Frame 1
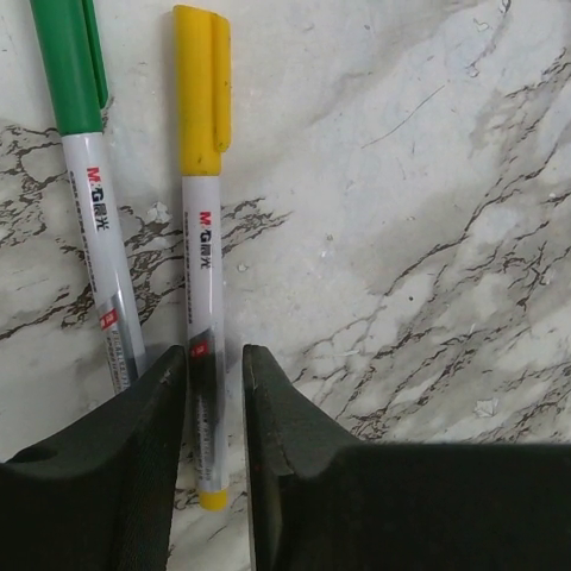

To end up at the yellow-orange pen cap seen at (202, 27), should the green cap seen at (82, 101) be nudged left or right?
right
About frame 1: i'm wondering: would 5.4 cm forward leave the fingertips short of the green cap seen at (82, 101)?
no
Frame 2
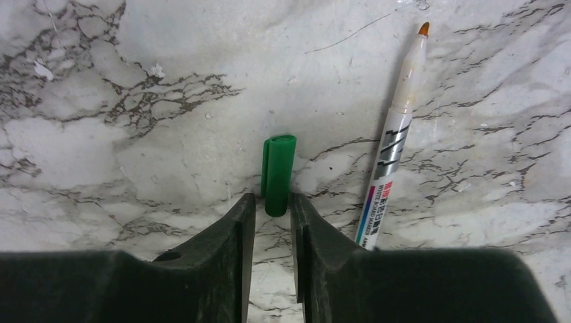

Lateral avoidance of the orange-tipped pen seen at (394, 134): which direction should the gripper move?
left
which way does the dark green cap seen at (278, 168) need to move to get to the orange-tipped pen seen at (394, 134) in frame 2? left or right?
right
